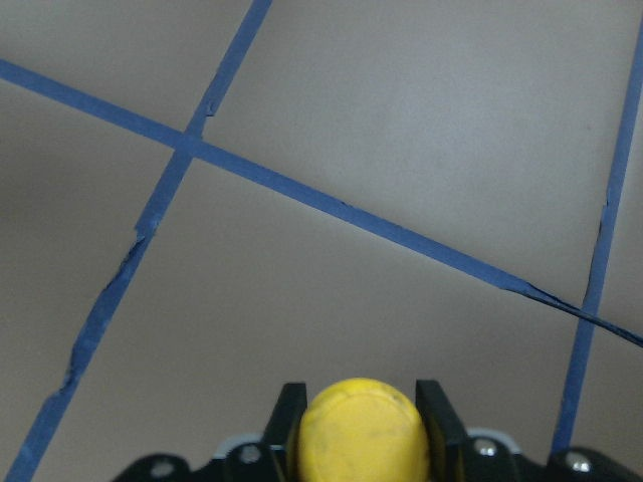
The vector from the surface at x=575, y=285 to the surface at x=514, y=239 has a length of four centimetres.
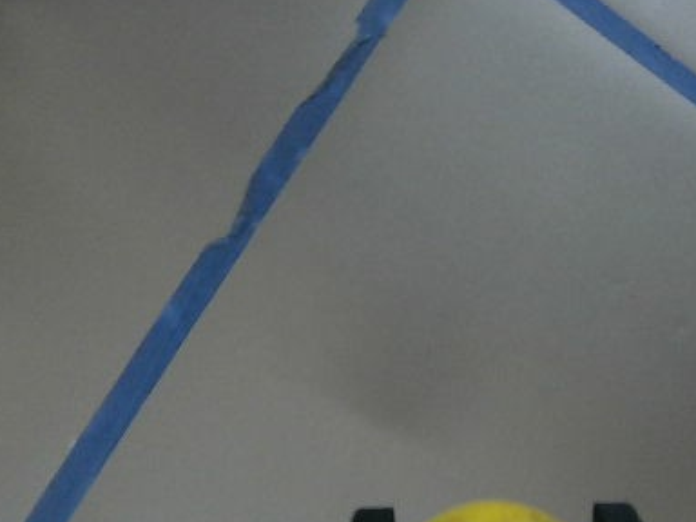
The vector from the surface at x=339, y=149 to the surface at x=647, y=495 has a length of fifteen centimetres.
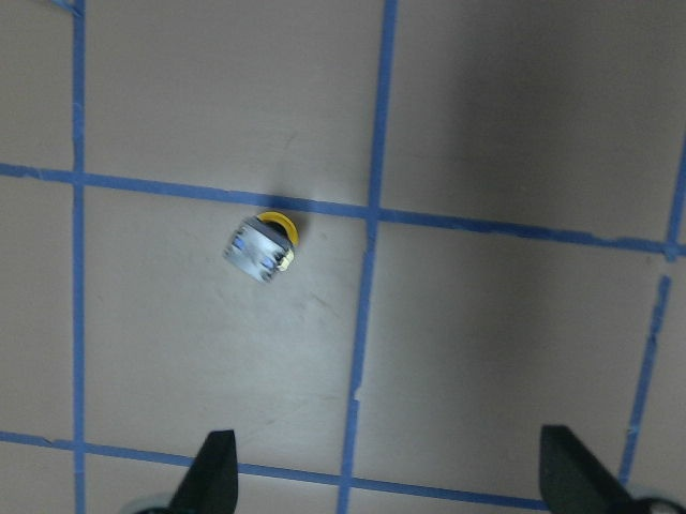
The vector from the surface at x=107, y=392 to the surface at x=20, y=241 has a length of fifteen centimetres.
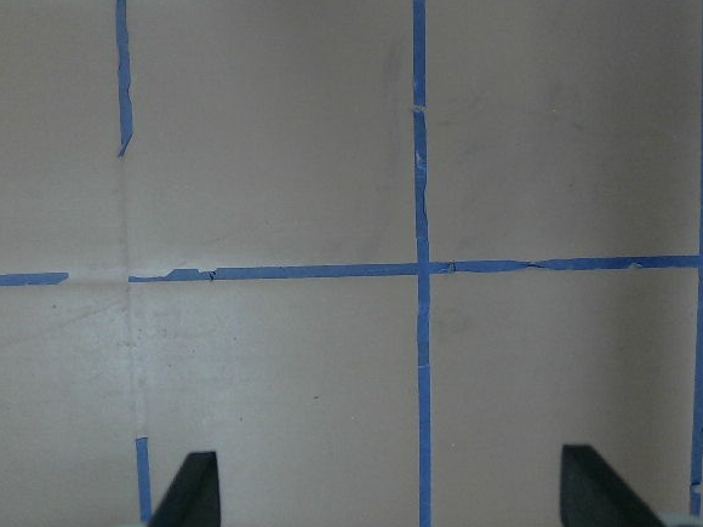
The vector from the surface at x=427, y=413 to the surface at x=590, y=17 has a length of thirty-six centimetres.
